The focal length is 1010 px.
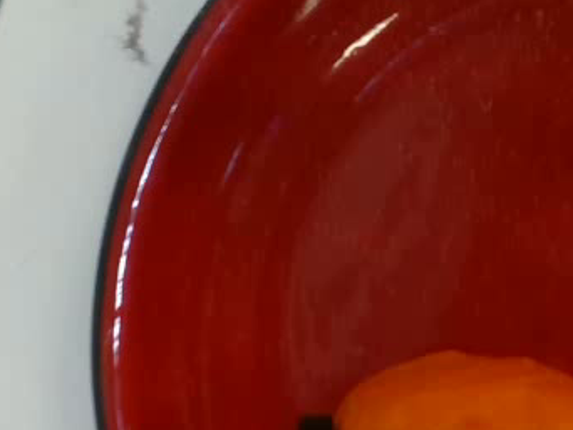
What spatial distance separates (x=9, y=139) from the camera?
280 mm

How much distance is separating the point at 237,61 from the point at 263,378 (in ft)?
0.26

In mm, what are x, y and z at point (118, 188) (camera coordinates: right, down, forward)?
(-44, -7, 264)

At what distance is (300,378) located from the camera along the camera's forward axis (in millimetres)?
254

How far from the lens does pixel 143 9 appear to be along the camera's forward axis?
27.5cm

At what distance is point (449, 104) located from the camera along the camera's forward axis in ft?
0.83

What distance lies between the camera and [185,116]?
0.812ft

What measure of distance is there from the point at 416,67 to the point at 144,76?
7.2 centimetres

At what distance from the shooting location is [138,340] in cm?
24.6

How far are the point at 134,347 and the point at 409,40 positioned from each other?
0.10m

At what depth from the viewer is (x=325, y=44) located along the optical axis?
25.6cm

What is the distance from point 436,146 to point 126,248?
80 mm

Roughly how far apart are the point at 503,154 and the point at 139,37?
0.10m

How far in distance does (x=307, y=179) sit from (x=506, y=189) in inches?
1.95

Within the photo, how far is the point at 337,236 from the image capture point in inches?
10.05

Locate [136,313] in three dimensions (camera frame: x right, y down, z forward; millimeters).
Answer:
(-37, 24, 246)

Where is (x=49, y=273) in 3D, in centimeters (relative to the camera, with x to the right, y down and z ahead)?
(-6.4, 1.6, 27.4)

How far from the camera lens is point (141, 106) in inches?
10.69
